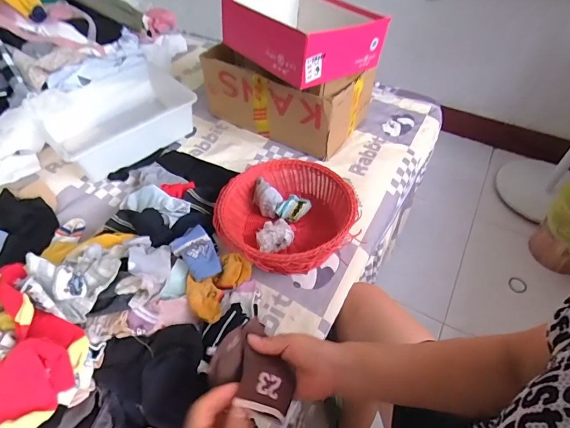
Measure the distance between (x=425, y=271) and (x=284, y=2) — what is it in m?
1.179

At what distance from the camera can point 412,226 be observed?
1.616 metres

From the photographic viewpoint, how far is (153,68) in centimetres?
101.7

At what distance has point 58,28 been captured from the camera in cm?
108.9

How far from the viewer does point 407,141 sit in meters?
1.020

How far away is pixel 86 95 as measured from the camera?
98.0cm

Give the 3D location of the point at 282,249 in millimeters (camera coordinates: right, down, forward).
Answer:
(-5, 73, 750)

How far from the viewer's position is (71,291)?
1.701 feet

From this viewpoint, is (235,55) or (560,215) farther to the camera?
(560,215)

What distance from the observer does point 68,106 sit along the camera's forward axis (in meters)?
0.951

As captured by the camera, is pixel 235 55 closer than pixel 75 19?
Yes

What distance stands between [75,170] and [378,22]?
80.2 cm

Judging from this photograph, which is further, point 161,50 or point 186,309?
point 161,50

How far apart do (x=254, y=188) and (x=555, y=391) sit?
25.92 inches

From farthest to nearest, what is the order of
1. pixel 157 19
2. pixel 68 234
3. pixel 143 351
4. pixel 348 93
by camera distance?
pixel 157 19 → pixel 348 93 → pixel 68 234 → pixel 143 351

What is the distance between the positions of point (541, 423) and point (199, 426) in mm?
299

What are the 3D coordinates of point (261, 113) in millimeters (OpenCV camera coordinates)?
(-63, -267, 962)

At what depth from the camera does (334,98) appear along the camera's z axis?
0.829 metres

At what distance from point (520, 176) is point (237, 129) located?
4.020 feet

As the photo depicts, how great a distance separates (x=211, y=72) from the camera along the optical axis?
97.5cm

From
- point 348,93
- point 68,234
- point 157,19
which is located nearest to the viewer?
point 68,234

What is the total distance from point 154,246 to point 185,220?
8.8cm

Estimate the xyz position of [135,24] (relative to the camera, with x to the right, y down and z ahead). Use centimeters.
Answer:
(-53.7, -68.0, 130.4)
